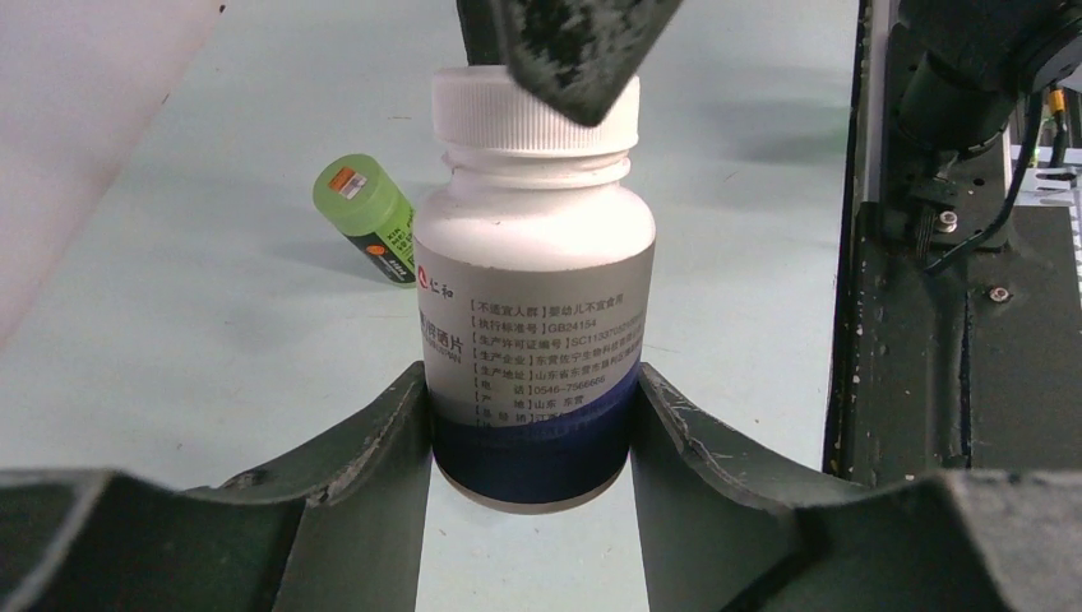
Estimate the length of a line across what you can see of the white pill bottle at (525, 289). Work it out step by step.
Physical size ≈ 4.7 cm
Edge pixels: (418, 280), (648, 300)
Apparent size = √((648 − 418)² + (300 − 280)²) = 231 px
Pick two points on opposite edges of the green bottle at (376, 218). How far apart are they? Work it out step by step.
Physical size ≈ 4.7 cm
Edge pixels: (352, 243), (401, 194)
Apparent size = √((401 − 352)² + (243 − 194)²) = 69 px
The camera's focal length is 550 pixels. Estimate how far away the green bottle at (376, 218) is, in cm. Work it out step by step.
Depth = focal length × physical size / apparent size = 550 × 4.7 / 69 = 37.5 cm
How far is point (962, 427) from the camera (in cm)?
31.0
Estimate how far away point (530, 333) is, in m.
0.103
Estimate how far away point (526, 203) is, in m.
0.098
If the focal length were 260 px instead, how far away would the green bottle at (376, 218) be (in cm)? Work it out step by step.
Depth = focal length × physical size / apparent size = 260 × 4.7 / 69 = 17.7 cm
